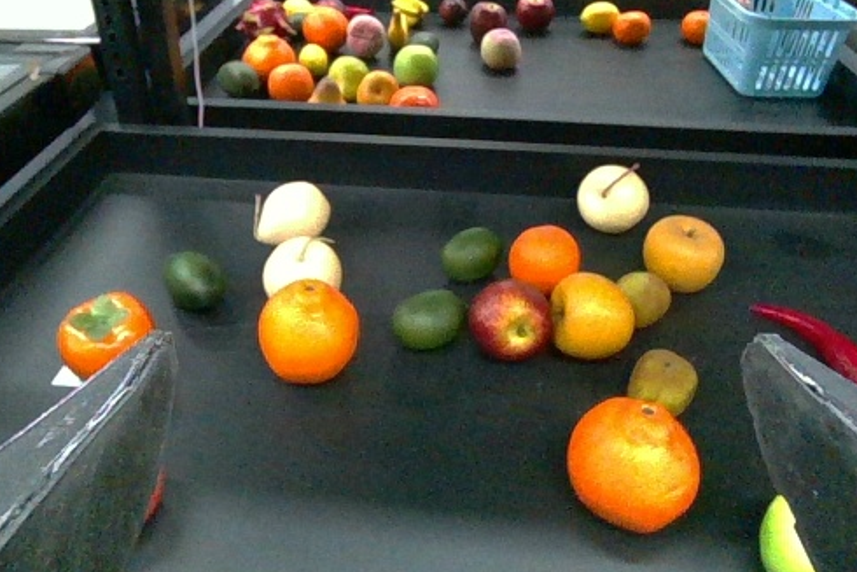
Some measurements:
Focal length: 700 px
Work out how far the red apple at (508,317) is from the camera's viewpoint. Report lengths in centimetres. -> The red apple at (508,317) sits about 66.5 cm away.
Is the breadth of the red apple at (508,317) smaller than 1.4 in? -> no
